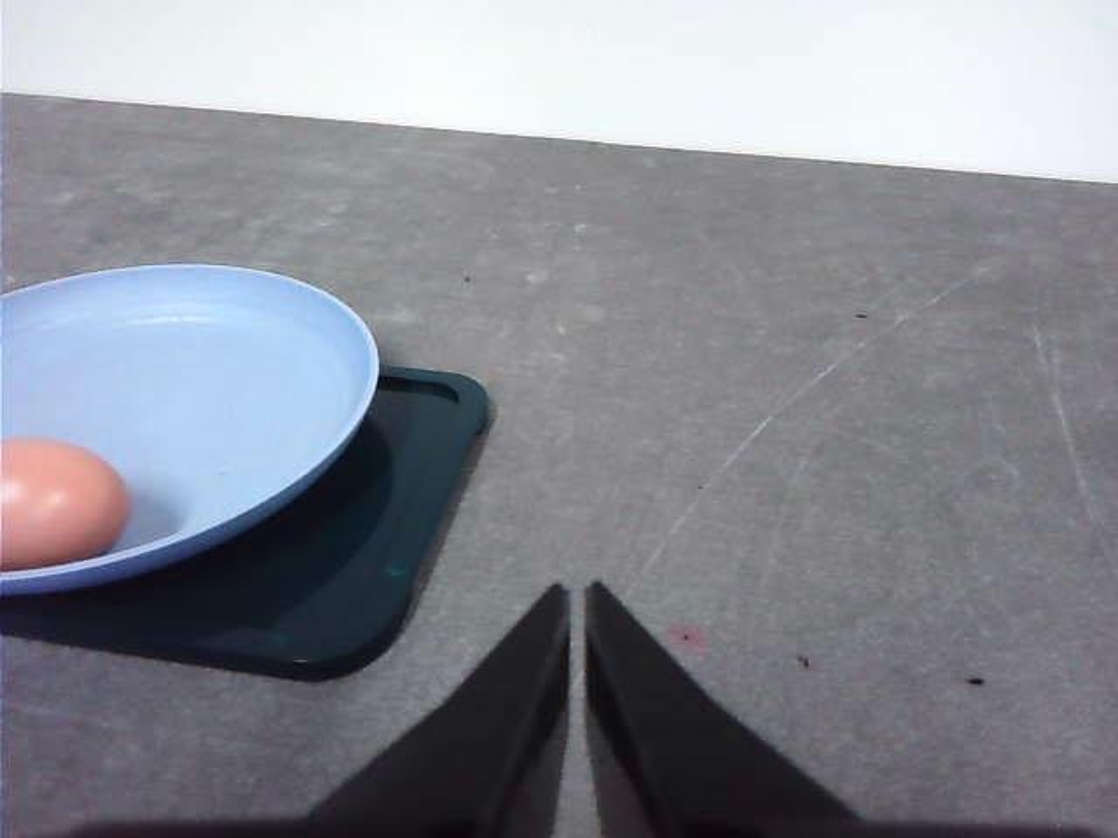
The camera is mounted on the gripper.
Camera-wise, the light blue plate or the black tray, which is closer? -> The black tray.
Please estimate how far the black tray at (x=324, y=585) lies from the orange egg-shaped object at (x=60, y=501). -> 0.082 m.
